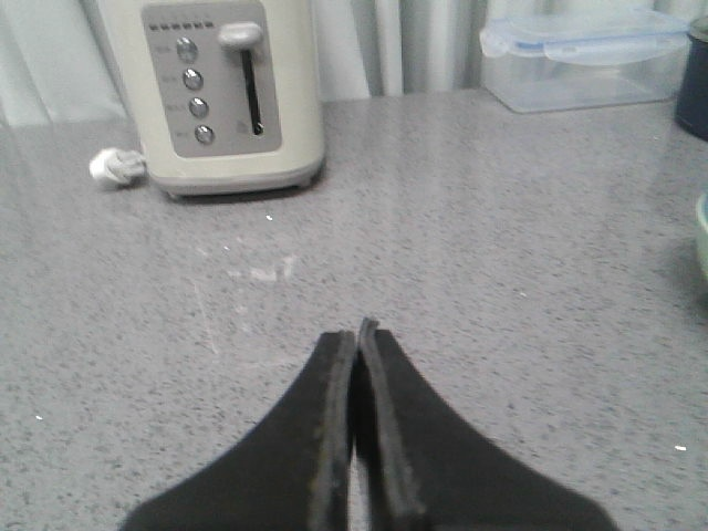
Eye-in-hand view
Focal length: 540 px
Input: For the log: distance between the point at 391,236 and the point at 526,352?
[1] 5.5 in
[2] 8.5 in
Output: [1] 5.5 in
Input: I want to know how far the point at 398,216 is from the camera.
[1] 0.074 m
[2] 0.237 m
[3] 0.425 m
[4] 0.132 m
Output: [3] 0.425 m
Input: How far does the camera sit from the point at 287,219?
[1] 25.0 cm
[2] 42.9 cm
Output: [2] 42.9 cm
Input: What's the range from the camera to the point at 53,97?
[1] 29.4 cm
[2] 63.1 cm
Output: [2] 63.1 cm
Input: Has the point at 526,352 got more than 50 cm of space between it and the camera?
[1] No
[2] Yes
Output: [1] No
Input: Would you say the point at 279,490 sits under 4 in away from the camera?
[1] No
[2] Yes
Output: [2] Yes
